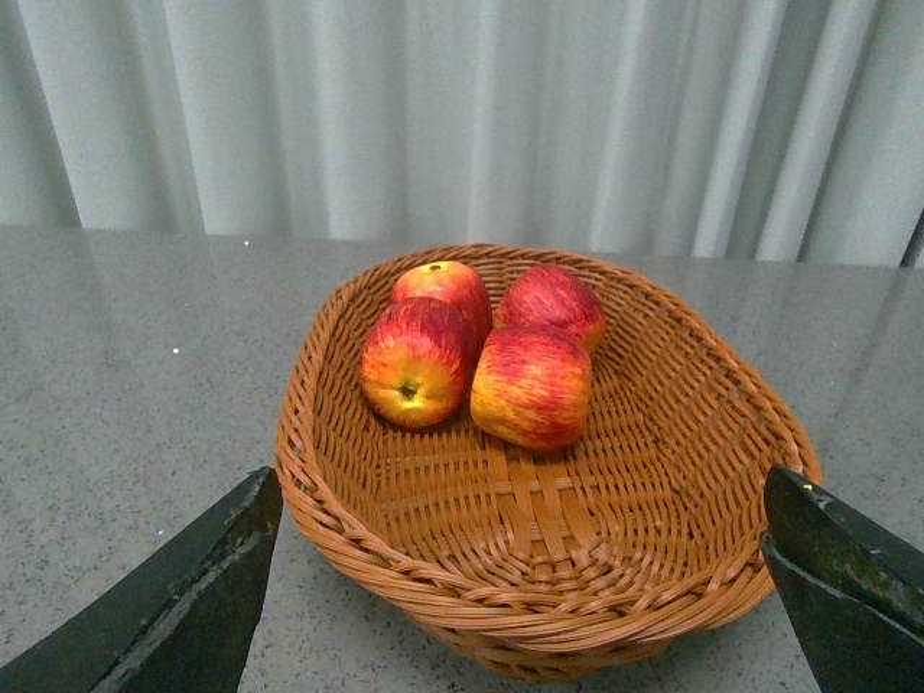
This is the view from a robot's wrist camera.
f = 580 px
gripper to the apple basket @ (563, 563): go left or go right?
Right

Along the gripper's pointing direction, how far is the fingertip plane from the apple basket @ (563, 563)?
~98 millimetres

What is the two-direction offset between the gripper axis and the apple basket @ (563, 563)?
Right by 37 millimetres and down by 140 millimetres

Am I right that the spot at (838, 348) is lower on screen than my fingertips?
No

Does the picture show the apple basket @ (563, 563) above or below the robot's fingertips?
Below

